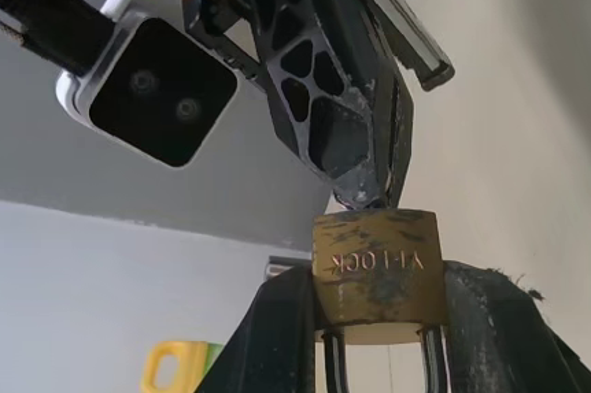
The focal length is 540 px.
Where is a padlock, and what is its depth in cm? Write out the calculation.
Location: (377, 258)
Endpoints: (322, 332), (444, 324)
Span in the image = √((444 − 322)² + (332 − 324)²) = 122 px
Actual span ≈ 2.1 cm
Depth = focal length × actual span ÷ span in the image = 540 × 2.1 ÷ 122 = 9.3 cm
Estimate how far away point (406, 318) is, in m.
0.091
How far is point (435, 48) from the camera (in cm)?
18.5
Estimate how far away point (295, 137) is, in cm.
14.2
